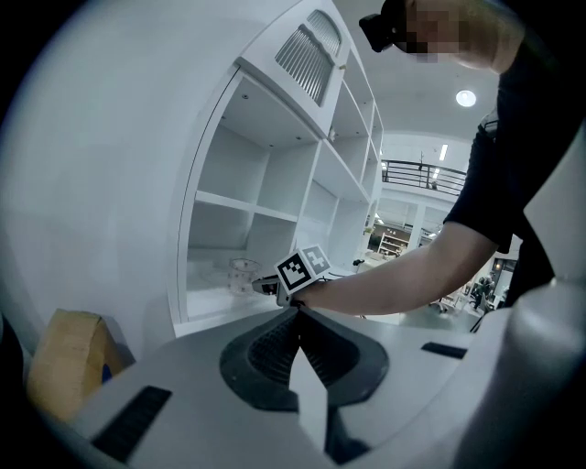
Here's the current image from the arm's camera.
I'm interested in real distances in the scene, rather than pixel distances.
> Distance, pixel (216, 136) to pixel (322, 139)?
33.1 cm
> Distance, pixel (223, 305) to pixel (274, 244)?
22.7 cm
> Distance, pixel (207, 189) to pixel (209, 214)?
8.5 cm
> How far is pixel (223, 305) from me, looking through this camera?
29.8 cm
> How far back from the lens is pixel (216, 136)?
34.6 cm
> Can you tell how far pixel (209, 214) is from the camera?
41.8 cm
